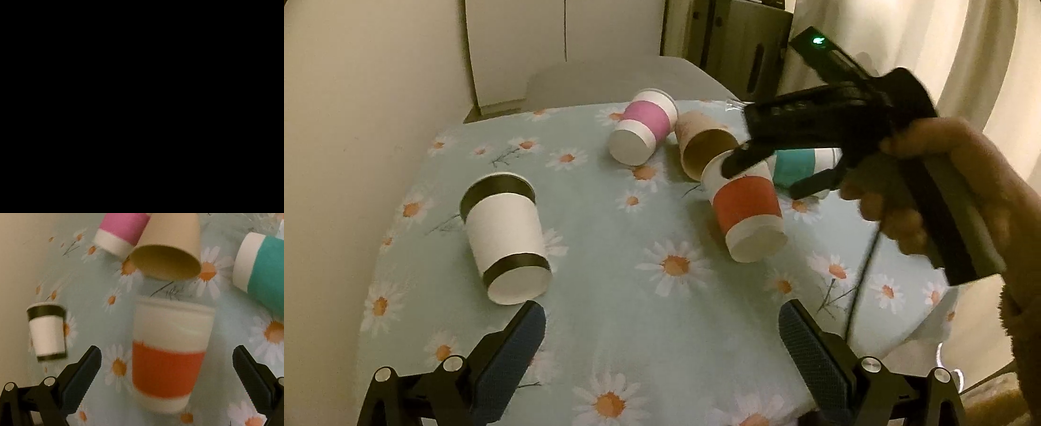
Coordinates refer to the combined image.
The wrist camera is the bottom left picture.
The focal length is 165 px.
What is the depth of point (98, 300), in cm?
23.0
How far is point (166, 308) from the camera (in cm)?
10.7
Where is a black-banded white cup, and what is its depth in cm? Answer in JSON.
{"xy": [47, 331], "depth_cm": 20.4}
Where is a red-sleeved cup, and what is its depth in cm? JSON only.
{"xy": [167, 360], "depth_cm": 10.8}
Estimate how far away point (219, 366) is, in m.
0.148
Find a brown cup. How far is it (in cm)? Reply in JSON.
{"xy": [173, 245], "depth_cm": 12.3}
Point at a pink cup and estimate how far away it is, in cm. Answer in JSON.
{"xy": [124, 223], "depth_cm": 17.4}
